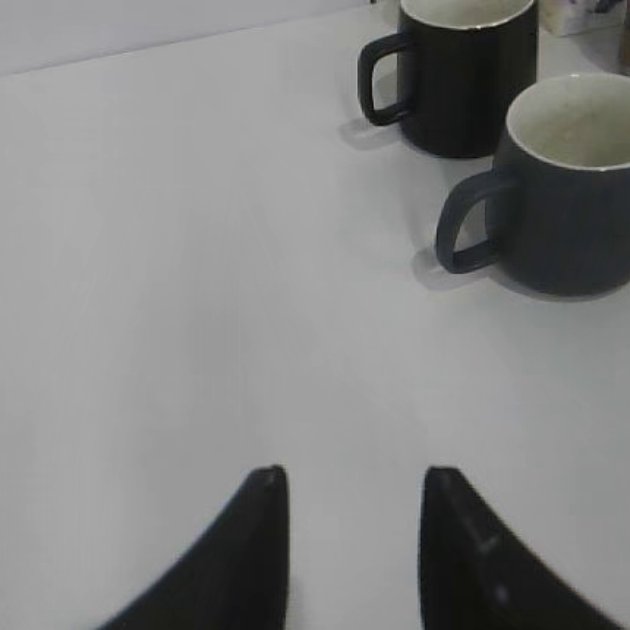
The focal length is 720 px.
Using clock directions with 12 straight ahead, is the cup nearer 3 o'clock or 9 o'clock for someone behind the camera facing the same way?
3 o'clock
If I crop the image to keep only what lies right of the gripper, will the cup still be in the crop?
yes
